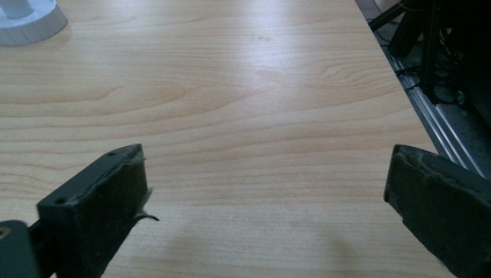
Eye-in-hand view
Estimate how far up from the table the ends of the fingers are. 0.024 metres
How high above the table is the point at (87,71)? 0.000 metres
